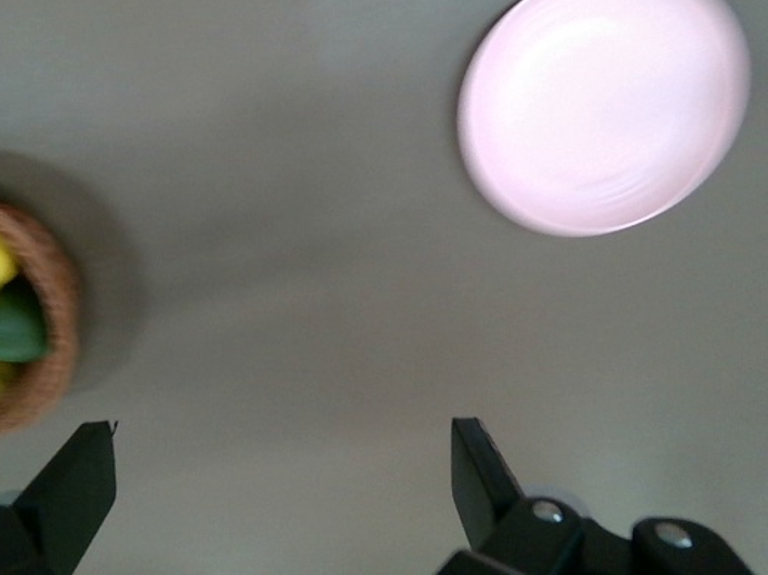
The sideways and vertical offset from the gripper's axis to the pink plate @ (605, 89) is 0.231 m to the right and 0.128 m up.
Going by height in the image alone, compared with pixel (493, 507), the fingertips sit higher.
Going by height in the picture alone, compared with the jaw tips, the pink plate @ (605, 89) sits higher.
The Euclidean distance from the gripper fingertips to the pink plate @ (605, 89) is 0.390 m.
